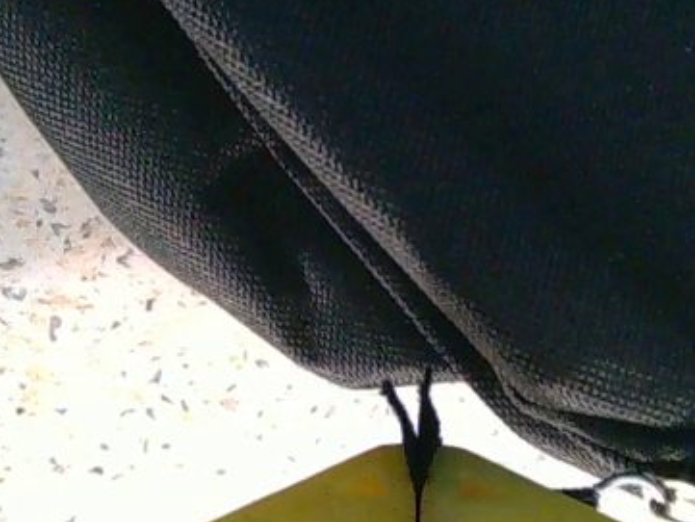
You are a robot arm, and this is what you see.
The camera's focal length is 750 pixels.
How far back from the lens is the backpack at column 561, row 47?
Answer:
The camera is separated from the backpack at column 561, row 47 by 4.9 inches.
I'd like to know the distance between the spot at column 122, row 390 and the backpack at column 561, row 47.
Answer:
The backpack at column 561, row 47 lies at a distance from the spot at column 122, row 390 of about 4.0 inches.
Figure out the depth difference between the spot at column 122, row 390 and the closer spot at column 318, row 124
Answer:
Relative to the spot at column 318, row 124, the spot at column 122, row 390 is further back by 1.3 inches.
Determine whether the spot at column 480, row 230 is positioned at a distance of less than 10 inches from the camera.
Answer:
yep
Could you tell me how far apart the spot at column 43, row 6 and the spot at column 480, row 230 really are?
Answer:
The Euclidean distance from the spot at column 43, row 6 to the spot at column 480, row 230 measures 3.1 inches.
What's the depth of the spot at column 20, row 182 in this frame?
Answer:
The spot at column 20, row 182 sits 5.3 inches from the camera.
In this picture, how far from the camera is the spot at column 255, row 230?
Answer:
From the viewpoint of this photo, the spot at column 255, row 230 is 5.2 inches away.
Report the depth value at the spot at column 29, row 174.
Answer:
The estimated depth of the spot at column 29, row 174 from the camera is 5.3 inches.
